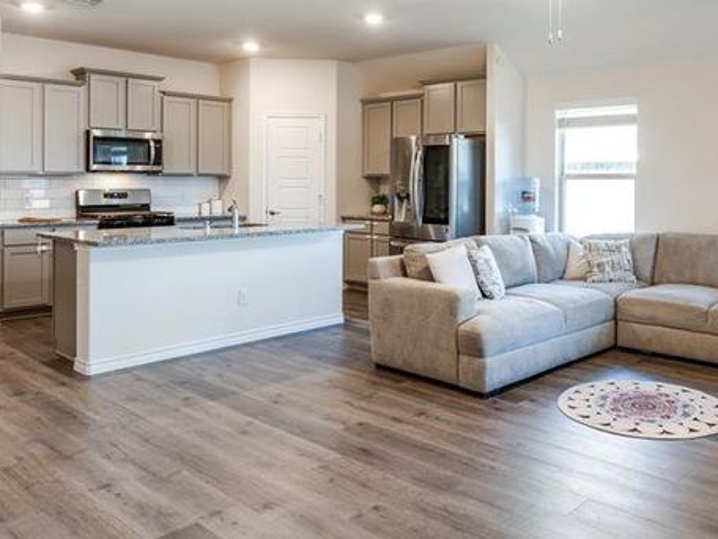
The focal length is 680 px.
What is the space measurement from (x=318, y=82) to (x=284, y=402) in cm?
459

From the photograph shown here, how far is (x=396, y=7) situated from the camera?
5.22m

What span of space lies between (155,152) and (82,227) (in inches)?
42.8

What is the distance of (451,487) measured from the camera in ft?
9.58

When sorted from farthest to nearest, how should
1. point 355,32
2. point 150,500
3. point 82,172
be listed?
point 82,172 > point 355,32 > point 150,500

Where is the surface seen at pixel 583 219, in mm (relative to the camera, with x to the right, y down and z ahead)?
(2203, -482, 6340)

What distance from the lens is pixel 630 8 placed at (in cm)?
485

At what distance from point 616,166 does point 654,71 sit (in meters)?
0.93

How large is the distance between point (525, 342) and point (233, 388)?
1829mm

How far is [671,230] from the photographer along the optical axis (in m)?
5.60

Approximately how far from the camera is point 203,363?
5031mm

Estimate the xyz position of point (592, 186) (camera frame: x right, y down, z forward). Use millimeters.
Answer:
(2264, -795, 6217)

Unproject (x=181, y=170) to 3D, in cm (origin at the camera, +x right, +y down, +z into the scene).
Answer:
(-190, -111, 782)

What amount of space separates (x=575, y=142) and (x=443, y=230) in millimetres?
1585

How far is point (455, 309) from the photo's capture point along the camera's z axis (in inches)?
164

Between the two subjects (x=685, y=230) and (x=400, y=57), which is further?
(x=400, y=57)

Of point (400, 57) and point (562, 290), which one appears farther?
point (400, 57)

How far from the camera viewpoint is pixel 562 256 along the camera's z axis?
5637 millimetres

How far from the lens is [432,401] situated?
4.04 meters

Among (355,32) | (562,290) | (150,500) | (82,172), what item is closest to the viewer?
(150,500)

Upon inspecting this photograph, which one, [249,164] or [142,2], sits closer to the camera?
[142,2]

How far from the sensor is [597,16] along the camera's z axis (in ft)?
17.0

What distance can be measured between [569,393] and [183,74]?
589cm
